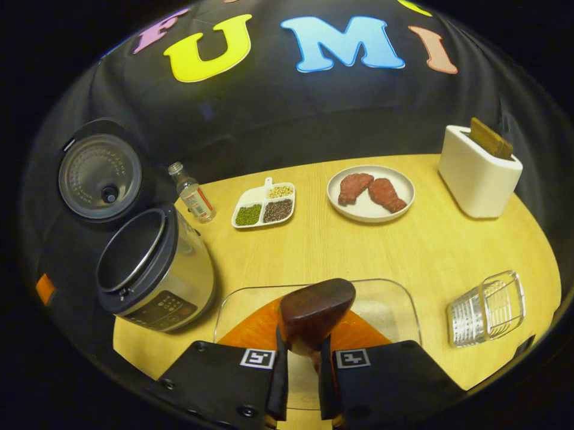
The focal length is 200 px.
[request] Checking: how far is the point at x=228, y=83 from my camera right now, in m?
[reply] I'd say 0.438 m.
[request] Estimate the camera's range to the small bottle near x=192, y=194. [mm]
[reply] That's 448 mm.
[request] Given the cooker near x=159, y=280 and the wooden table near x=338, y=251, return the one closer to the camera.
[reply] It's the cooker.
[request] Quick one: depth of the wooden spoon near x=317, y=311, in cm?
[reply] Its depth is about 7.0 cm.
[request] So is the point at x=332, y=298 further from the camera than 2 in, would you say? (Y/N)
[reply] Y
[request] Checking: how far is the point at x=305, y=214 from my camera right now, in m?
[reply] Roughly 0.428 m from the viewpoint.
